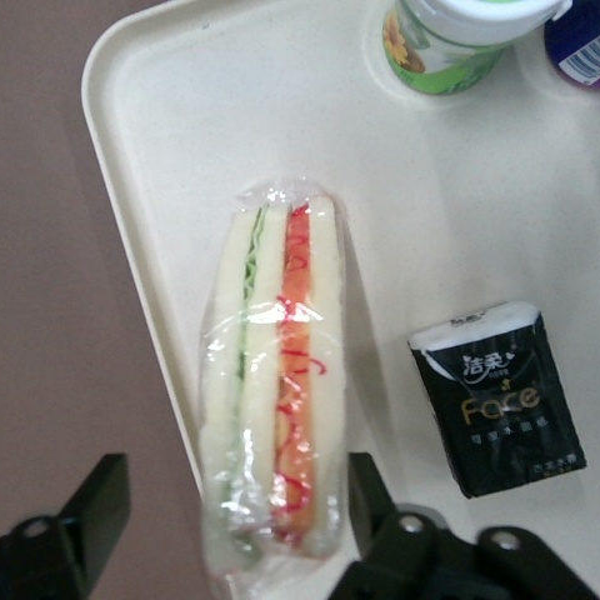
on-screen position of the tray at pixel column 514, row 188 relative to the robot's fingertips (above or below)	above
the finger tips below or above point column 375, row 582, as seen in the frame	above
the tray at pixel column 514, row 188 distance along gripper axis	6.9 centimetres
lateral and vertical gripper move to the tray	11.6 centimetres right, then 9.5 centimetres up
